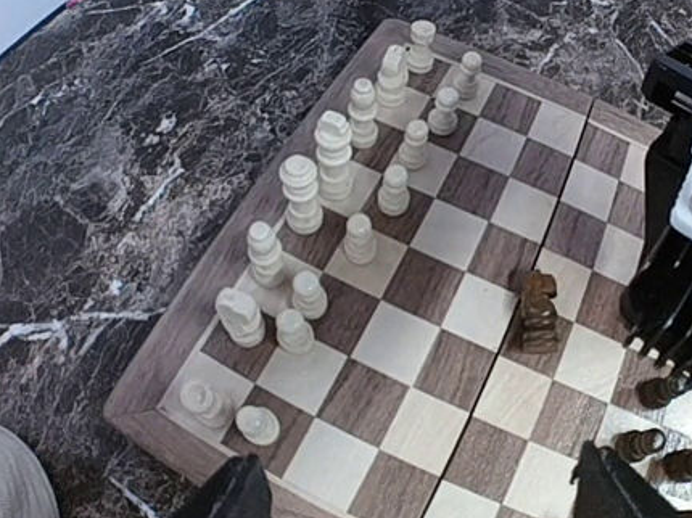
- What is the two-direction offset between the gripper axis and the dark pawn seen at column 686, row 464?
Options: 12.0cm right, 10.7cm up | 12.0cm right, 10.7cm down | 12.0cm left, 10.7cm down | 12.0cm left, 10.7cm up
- 12.0cm right, 10.7cm down
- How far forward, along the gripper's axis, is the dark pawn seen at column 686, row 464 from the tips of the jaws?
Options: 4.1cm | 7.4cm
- 7.4cm
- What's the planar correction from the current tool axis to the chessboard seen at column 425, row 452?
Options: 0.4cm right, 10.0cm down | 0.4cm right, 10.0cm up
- 0.4cm right, 10.0cm down
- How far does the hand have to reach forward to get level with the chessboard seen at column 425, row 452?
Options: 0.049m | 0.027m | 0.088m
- 0.088m
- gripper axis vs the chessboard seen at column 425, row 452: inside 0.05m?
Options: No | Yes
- No
